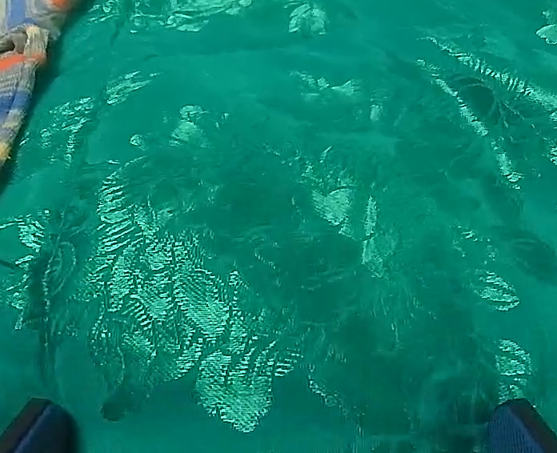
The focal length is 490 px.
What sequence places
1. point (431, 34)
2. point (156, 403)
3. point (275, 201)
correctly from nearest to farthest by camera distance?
1. point (156, 403)
2. point (275, 201)
3. point (431, 34)

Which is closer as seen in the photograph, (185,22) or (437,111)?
(437,111)

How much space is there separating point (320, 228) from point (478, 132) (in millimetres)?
64

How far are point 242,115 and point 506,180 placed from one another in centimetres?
8.3

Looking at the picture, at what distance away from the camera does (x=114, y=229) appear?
12.4 centimetres

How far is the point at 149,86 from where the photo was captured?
0.17 meters

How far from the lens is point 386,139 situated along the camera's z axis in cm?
14.5

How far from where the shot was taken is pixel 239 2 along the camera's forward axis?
0.737ft

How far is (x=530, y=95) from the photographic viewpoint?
0.15 meters

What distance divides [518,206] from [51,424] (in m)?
0.13

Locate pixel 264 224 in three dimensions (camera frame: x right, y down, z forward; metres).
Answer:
(-0.003, 0.000, 0.123)

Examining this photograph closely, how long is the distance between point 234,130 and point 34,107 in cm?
8.6

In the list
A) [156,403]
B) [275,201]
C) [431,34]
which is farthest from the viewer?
[431,34]

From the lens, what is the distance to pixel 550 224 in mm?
119

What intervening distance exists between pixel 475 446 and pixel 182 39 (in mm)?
187

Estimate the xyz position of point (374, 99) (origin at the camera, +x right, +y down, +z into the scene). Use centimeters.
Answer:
(3.2, -4.2, 15.9)

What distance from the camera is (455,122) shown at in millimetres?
148

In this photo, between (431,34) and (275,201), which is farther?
(431,34)

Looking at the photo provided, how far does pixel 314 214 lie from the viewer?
0.12 metres

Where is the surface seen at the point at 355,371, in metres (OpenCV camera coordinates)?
(0.016, 0.030, 0.098)

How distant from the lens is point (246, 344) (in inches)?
4.03

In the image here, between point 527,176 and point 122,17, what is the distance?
0.661 feet
